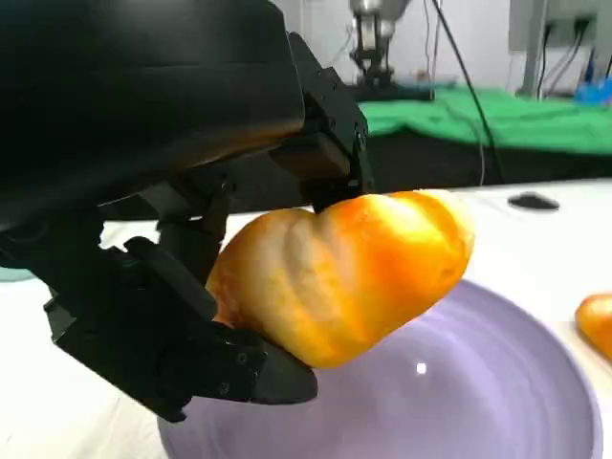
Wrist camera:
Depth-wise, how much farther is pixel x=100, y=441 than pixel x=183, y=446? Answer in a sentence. Pixel x=100, y=441 sits deeper in the scene than pixel x=183, y=446, by 24 mm.
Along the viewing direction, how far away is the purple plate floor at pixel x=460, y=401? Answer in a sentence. Relative to the camera, the purple plate floor at pixel x=460, y=401 sits at a depth of 185 mm.
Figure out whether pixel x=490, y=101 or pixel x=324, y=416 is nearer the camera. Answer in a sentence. Checking pixel x=324, y=416 against pixel x=490, y=101, the one with less depth is pixel x=324, y=416.
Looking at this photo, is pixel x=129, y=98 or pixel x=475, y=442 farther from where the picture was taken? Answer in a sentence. As for pixel x=129, y=98 and pixel x=475, y=442, the farther away is pixel x=475, y=442.
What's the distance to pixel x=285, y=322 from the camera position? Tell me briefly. The depth of pixel x=285, y=322 is 110 mm.
